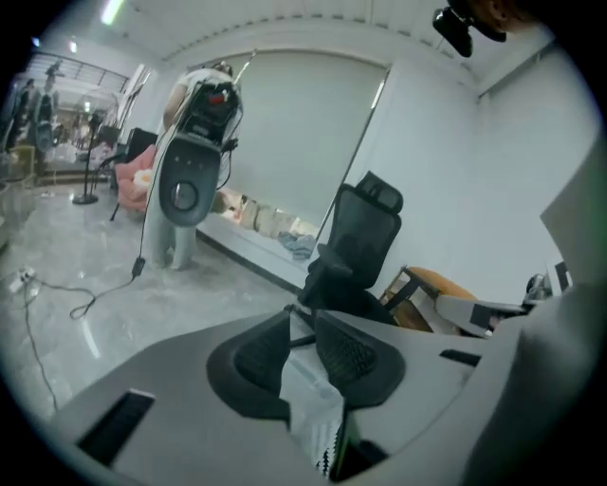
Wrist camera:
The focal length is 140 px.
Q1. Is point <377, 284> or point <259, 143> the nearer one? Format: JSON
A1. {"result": "point <377, 284>"}

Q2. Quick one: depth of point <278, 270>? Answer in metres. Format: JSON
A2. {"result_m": 1.36}

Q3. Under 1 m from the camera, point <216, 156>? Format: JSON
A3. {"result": true}

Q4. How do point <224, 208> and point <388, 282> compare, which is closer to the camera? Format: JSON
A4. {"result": "point <388, 282>"}

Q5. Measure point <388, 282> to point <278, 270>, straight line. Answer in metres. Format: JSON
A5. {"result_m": 1.02}

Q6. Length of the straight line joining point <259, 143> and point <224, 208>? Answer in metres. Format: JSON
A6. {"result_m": 0.81}

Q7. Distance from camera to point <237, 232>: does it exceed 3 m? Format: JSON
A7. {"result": false}

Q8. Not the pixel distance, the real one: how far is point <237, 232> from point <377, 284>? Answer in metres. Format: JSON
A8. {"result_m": 1.42}

